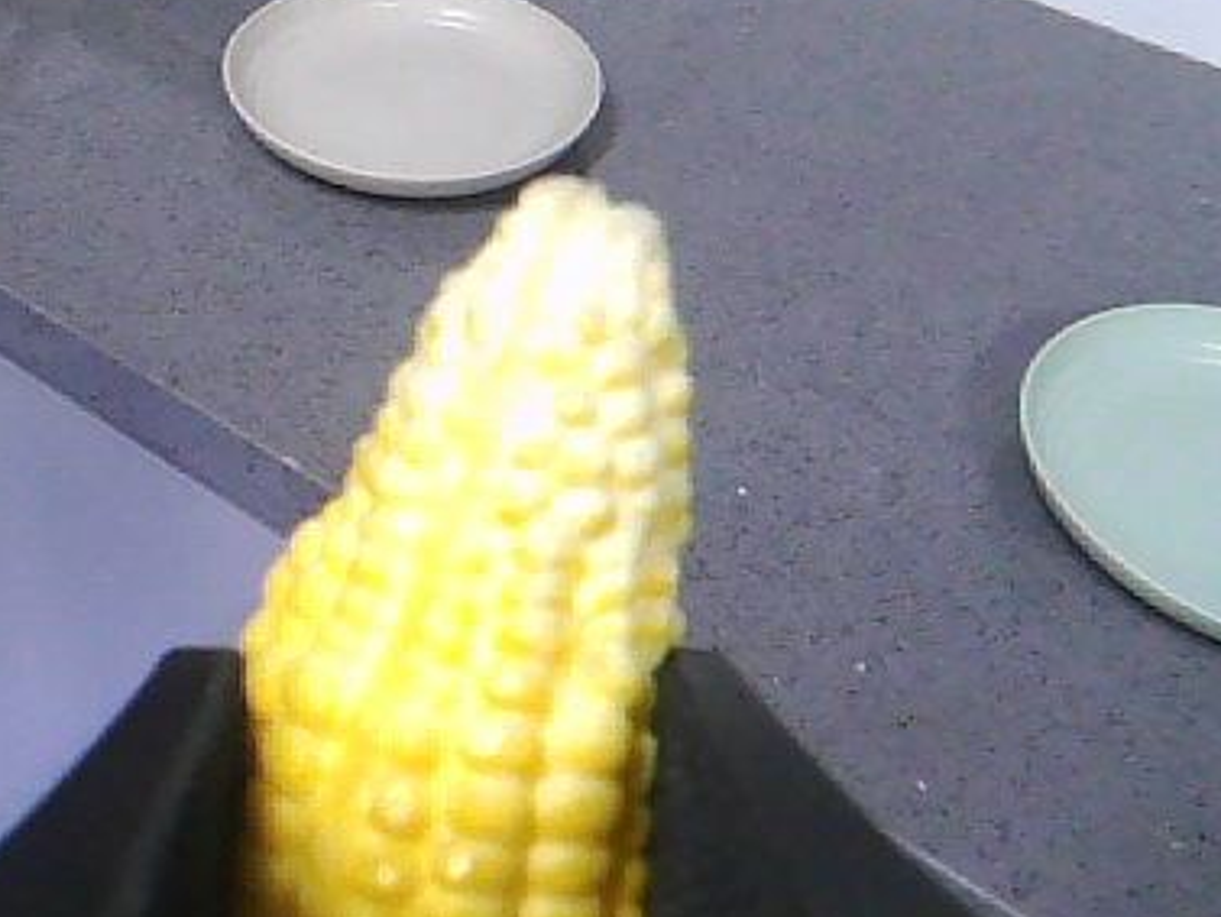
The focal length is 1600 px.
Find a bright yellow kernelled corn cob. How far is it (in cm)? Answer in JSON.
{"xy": [467, 620], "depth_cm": 10.3}
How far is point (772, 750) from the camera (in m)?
0.097
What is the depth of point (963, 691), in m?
0.586
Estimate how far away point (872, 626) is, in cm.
60.5
